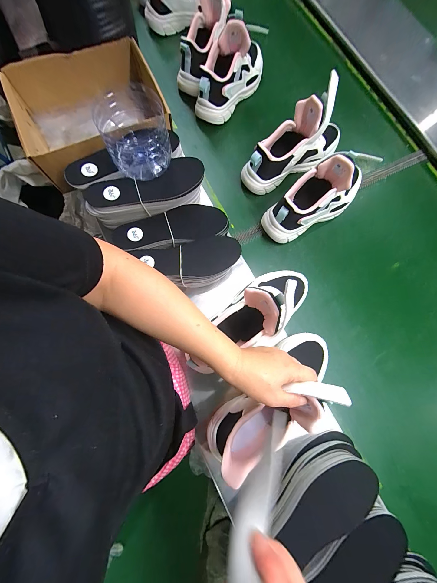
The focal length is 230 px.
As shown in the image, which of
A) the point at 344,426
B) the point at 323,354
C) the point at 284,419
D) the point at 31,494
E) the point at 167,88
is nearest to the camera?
the point at 31,494

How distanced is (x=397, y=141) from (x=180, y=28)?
0.64m

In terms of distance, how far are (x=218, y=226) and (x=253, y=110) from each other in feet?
1.28

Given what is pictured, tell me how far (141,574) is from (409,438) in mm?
1505

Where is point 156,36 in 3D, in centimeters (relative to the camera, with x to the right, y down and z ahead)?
(-16.2, -66.4, 60.1)

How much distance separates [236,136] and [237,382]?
574 mm

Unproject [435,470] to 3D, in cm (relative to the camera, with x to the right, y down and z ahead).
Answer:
(40.7, 33.6, 43.4)

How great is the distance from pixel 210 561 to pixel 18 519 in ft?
3.28

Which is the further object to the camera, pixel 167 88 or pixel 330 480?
pixel 167 88

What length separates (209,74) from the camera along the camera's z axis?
1.555 feet

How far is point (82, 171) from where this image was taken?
0.41 m

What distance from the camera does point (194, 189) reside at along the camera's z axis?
421 millimetres

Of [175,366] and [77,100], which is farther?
[77,100]

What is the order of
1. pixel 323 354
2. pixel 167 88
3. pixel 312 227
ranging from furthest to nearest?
1. pixel 167 88
2. pixel 312 227
3. pixel 323 354

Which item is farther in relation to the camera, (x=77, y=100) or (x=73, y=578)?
(x=77, y=100)

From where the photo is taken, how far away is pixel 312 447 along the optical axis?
397 mm

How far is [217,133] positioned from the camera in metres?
0.57

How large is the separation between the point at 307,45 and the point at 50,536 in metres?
0.93

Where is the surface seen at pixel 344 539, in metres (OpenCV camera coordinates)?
(0.176, 0.346, 0.322)

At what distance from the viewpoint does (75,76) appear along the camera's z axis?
0.47 m

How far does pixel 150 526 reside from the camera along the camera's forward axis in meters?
1.32

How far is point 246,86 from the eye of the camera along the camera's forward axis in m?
0.56

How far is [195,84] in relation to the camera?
21.09 inches
